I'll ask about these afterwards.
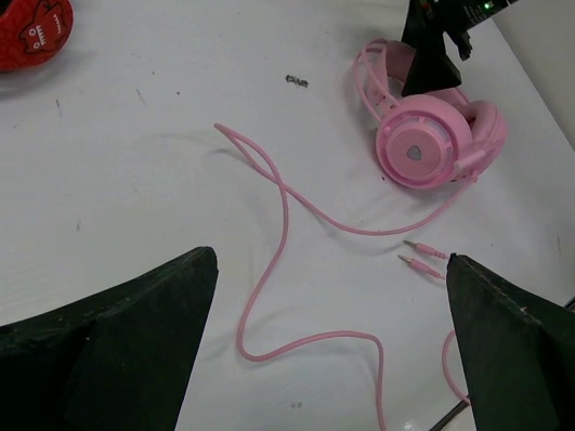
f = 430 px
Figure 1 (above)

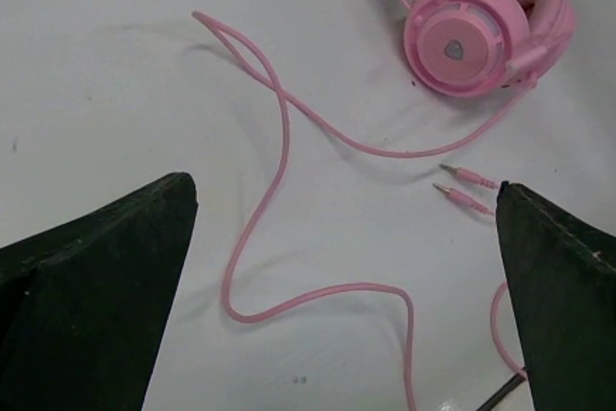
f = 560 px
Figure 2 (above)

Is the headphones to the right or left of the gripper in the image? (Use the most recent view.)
right

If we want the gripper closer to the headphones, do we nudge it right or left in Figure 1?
right

